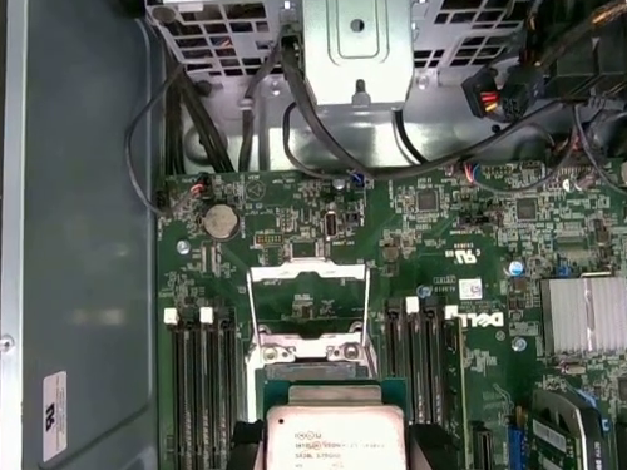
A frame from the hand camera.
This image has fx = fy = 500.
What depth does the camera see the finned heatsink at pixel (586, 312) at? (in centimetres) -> 27.8 cm
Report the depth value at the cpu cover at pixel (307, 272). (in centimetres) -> 29.7 cm
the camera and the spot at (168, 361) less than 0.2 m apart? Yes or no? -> no
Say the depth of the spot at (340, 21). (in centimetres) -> 22.3 cm
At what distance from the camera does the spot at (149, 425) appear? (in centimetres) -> 27.6 cm
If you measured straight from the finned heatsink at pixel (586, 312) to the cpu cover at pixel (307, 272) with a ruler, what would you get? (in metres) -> 0.159 m
